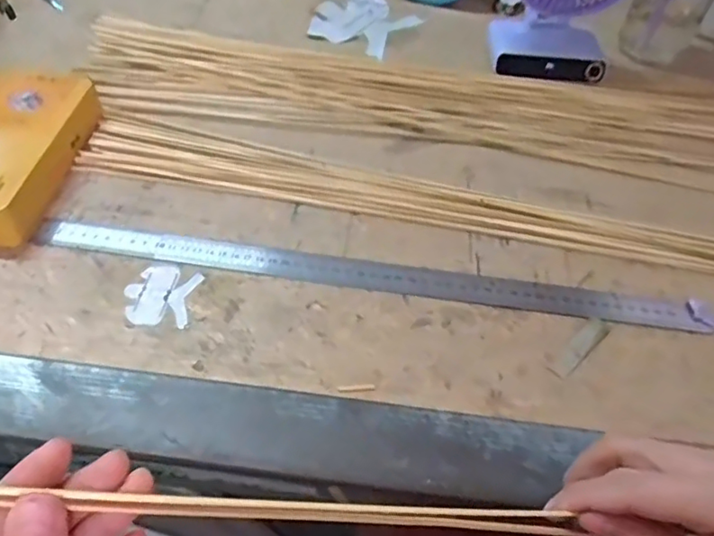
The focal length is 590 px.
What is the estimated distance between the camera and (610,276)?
48.6cm

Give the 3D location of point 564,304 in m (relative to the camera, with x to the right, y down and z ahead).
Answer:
(0.160, 0.028, 0.456)

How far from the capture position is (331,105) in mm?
603

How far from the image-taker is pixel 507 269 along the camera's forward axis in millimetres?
481

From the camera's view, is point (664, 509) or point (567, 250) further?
point (567, 250)

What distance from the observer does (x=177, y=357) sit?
40.1 centimetres

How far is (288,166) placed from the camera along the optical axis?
1.754ft

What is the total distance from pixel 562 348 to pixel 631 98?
363 mm

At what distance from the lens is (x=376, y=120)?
0.60 metres

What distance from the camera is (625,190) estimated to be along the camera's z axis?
21.92 inches

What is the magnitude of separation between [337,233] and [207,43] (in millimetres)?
309

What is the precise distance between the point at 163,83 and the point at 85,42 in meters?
0.11

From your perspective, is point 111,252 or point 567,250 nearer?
point 111,252

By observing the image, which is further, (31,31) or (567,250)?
(31,31)

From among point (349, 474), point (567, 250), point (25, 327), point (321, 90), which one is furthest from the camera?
point (321, 90)

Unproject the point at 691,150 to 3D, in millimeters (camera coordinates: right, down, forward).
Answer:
(343, -120, 611)

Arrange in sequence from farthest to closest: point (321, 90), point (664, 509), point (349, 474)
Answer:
point (321, 90), point (349, 474), point (664, 509)

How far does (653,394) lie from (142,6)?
2.278 ft

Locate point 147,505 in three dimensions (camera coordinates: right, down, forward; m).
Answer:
(-0.076, 0.086, 0.211)

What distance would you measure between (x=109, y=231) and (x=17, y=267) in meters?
0.07

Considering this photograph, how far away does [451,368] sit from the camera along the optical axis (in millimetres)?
413

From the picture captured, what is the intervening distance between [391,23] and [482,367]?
0.48 m

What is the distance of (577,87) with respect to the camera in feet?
2.15
